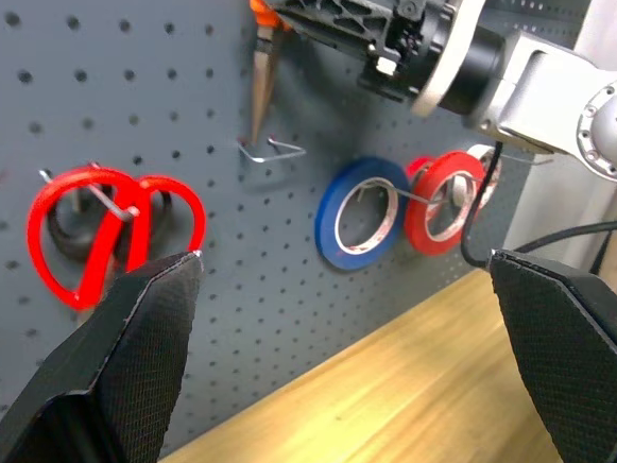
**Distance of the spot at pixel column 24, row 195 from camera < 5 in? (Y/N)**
N

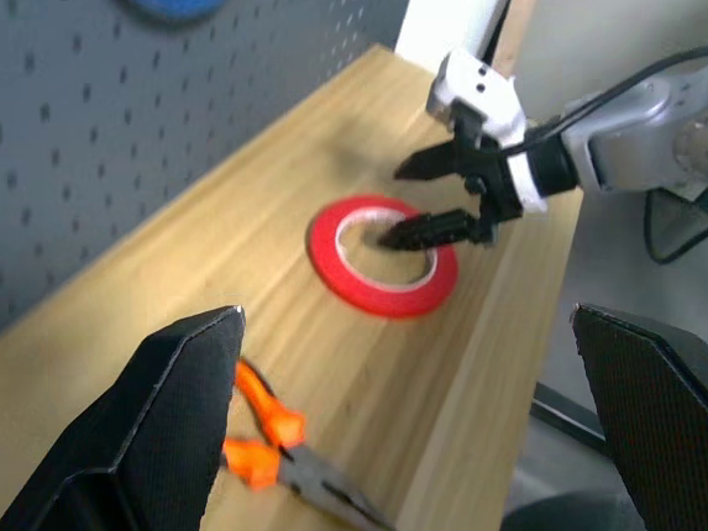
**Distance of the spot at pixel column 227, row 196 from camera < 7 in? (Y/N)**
N

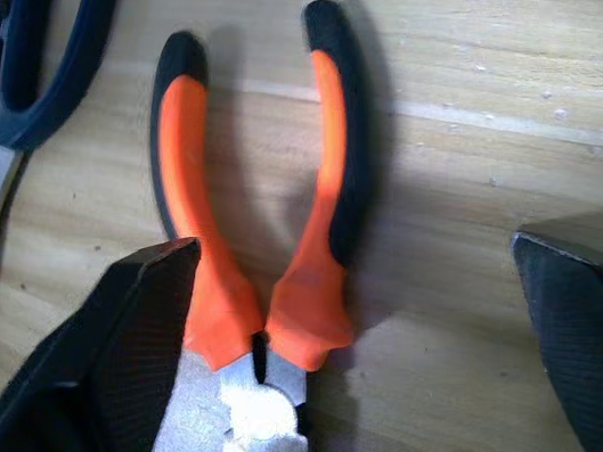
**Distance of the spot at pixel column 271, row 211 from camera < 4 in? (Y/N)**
N

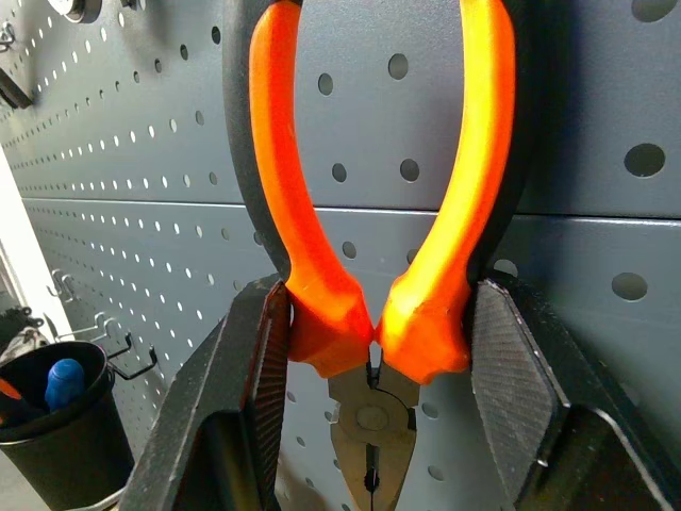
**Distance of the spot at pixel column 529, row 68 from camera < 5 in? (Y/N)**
Y

